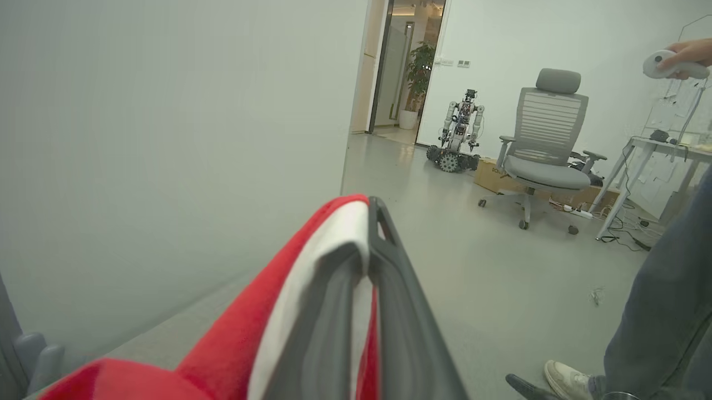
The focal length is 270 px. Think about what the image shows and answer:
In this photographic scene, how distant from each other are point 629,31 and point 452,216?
297.8 cm

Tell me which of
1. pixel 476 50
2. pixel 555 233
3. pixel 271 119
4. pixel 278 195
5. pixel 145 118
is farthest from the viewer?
pixel 476 50

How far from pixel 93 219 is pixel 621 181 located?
10.865 feet

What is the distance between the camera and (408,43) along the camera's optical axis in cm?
458.7

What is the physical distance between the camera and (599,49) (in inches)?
113.09

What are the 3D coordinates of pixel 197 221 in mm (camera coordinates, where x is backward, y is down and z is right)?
(-699, 78, -407)

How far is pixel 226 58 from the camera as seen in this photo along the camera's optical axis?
2.063 ft

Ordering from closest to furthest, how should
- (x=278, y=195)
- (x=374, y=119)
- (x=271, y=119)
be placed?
(x=271, y=119), (x=278, y=195), (x=374, y=119)

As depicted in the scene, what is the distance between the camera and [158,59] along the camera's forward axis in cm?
50.8

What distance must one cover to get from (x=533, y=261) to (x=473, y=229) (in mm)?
391

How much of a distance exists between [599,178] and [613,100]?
1.164m

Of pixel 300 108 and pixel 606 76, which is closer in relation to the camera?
pixel 300 108

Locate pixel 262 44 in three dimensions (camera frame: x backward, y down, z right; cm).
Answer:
(-69.2, -37.7, -23.6)

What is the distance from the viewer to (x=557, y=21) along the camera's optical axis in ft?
9.897

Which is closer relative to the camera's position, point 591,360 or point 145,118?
point 145,118

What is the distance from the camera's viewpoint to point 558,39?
3048 millimetres

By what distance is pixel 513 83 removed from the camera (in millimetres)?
3367

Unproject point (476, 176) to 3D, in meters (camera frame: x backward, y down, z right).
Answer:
(-2.790, -0.154, 1.246)

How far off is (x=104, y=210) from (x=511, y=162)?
7.369ft

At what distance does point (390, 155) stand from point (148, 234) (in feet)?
10.005

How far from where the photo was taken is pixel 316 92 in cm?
90.9

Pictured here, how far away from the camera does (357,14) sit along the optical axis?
3.111ft

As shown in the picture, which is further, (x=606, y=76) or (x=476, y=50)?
(x=476, y=50)
